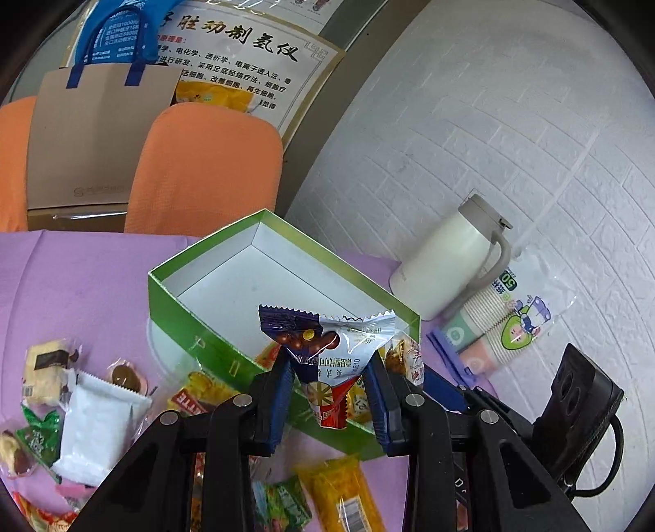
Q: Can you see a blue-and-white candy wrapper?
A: yep
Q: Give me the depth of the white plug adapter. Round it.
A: not in the image
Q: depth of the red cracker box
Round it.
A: not visible
